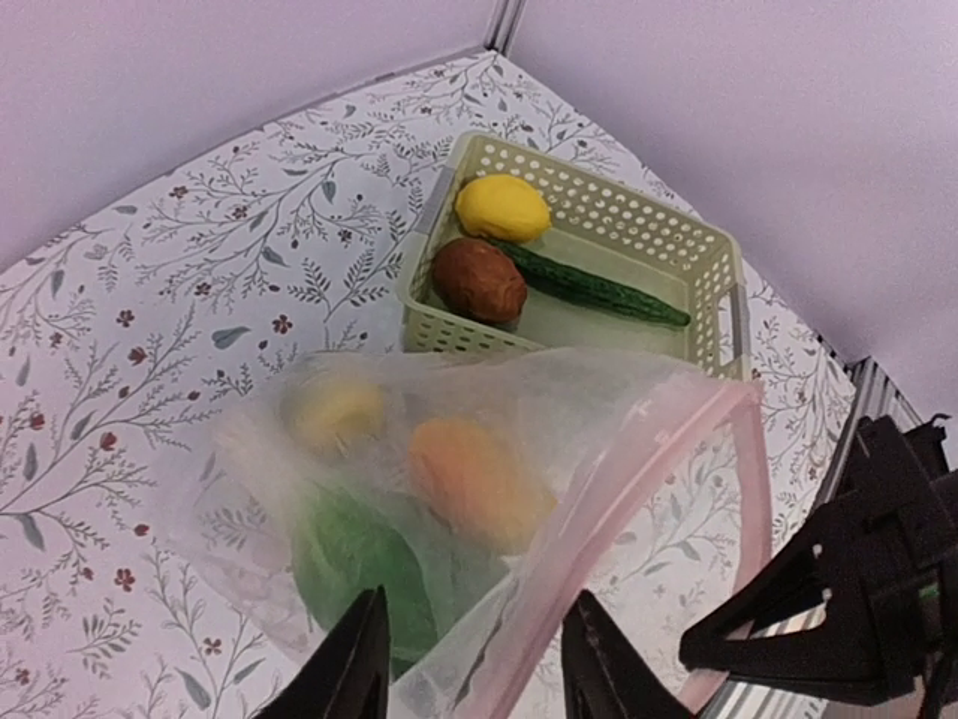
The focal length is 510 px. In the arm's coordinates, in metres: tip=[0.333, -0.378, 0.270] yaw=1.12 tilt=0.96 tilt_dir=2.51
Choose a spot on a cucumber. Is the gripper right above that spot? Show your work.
Cucumber: pixel (560, 280)
Going straight down, the gripper lands at: (379, 604)
Gap right in the image ≈ 0.141 m
Gap up in the image ≈ 0.274 m
Image right, in the arm's axes = (cos(yaw), sin(yaw)) = (cos(1.12), sin(1.12)) = (0.436, 0.900)
Image up, in the arm's axes = (-sin(yaw), cos(yaw)) = (-0.900, 0.436)
Move = gap right · image right + gap up · image up = 0.141 · (0.436, 0.900) + 0.274 · (-0.900, 0.436) = (-0.185, 0.246) m
Target = tip + move = (0.333, -0.378) + (-0.185, 0.246) = (0.148, -0.132) m
Length of the move = √((-0.185)² + 0.246²) = 0.308 m
Lined up (within 0.02 m)? 0.308 ≥ 0.02, so no
